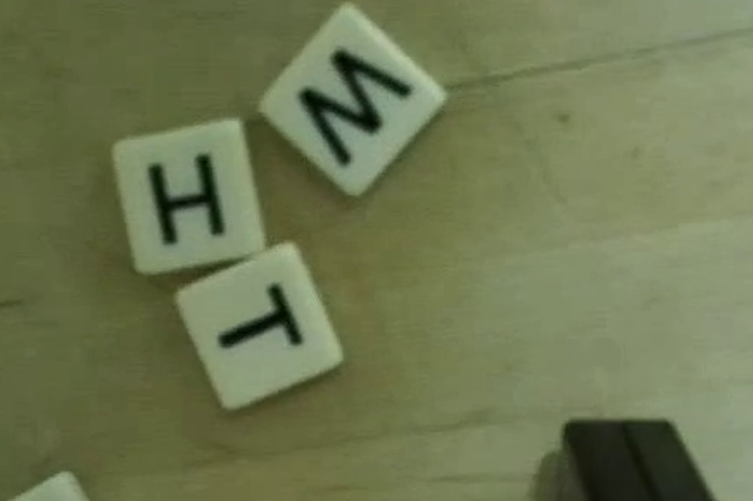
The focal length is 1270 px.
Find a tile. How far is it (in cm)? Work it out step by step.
Location: (354, 101)
Edge pixels: (304, 154), (398, 49)
Span in pixels = sqrt((398 - 304)^2 + (154 - 49)^2) = 141 px
Actual span ≈ 1.9 cm
Depth = focal length * actual span / span in pixels = 1270 * 1.9 / 141 = 17.1 cm
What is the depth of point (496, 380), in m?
0.178
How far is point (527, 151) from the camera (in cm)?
17.2
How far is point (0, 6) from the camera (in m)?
0.179
